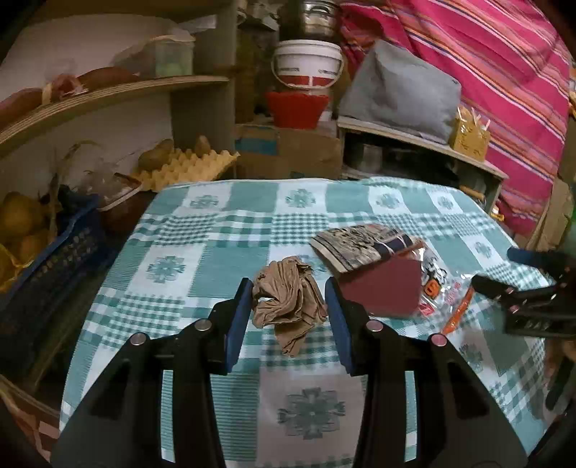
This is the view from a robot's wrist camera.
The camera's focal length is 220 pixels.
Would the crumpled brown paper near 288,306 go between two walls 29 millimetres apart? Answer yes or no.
No
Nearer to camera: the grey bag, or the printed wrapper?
The printed wrapper
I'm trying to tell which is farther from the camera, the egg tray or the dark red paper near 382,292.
The egg tray
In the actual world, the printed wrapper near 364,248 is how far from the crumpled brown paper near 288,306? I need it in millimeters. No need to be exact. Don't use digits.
One hundred nineteen millimetres
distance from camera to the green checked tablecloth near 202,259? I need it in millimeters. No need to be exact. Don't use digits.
Two hundred forty-five millimetres
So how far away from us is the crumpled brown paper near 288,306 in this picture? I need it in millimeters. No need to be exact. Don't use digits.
One hundred ten millimetres
